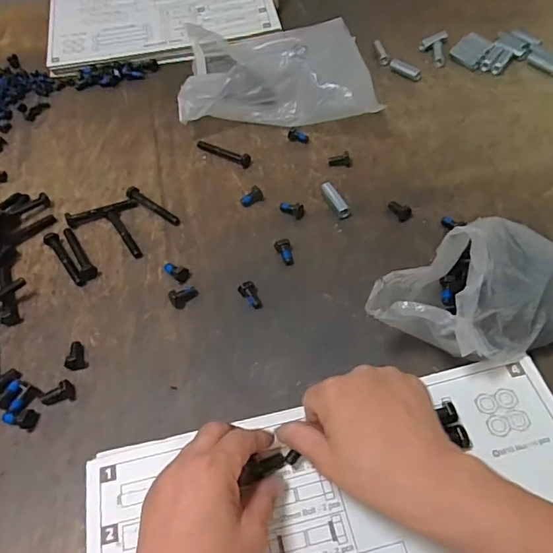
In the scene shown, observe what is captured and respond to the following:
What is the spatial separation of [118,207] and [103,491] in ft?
1.09

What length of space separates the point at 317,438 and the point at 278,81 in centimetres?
49.4

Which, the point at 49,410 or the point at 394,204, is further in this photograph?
the point at 394,204

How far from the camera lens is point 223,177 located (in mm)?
608

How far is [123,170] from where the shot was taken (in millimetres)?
634

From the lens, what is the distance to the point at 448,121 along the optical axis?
2.126 ft

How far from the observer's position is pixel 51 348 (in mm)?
472

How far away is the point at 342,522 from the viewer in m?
0.35

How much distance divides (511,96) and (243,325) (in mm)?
510

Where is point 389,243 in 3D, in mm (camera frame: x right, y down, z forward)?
(123, -36, 527)

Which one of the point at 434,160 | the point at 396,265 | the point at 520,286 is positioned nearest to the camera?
the point at 520,286

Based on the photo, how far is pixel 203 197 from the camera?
593mm

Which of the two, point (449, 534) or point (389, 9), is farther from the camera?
point (389, 9)

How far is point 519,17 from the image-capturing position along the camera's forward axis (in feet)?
2.63

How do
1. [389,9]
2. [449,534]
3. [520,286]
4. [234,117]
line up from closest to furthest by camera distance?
[449,534]
[520,286]
[234,117]
[389,9]

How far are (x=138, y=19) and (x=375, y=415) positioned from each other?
0.82 metres

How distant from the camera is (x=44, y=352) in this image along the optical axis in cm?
47.0

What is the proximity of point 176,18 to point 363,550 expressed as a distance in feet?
2.71

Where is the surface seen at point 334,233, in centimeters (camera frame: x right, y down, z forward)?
(6.5, -4.8, 53.9)

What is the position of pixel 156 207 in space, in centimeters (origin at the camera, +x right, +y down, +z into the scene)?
(-14.5, -8.3, 58.2)

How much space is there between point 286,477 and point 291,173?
1.213 ft

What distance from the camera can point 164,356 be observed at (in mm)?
458
